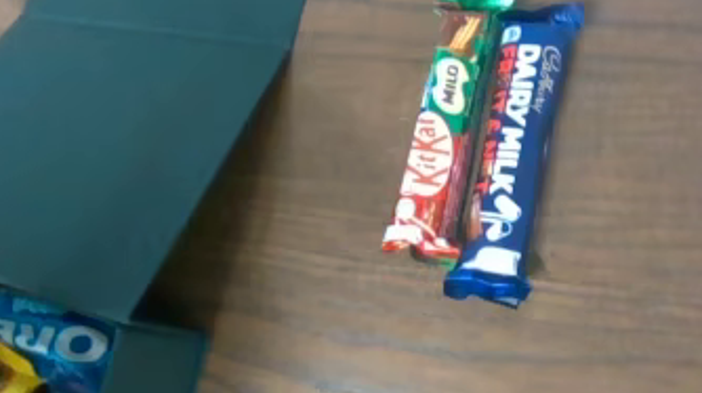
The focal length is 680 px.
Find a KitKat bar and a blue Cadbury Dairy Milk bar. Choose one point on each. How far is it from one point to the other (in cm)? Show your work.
KitKat bar: pixel (425, 223), depth ≈ 32.0 cm
Blue Cadbury Dairy Milk bar: pixel (537, 40), depth ≈ 31.7 cm
Difference across the image ≈ 10.0 cm
Depth difference = 32.0 - 31.7 = 0.3 cm
Distance = √(difference across the image² + depth difference²) = √(10.0² + 0.3²) = 10.0 cm
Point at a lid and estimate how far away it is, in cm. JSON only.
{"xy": [36, 192], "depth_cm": 34.8}
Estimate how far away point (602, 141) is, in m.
0.32
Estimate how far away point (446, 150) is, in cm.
32.1
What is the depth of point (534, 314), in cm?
31.6
